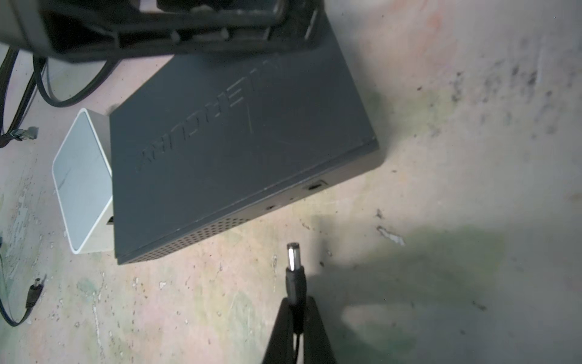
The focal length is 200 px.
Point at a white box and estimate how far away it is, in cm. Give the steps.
Pixel: (82, 179)
Edges: (78, 112), (86, 253)
Size in the image = sqrt((86 - 78)^2 + (253 - 112)^2) = 141 px
Real size: about 11.7 cm
Depth = focal length * real size / size in the image = 200 * 11.7 / 141 = 16.6 cm
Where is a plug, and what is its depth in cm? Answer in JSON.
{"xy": [294, 268], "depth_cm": 8.8}
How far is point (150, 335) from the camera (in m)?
0.143
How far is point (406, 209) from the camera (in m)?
0.087
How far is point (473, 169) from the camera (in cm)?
7.9
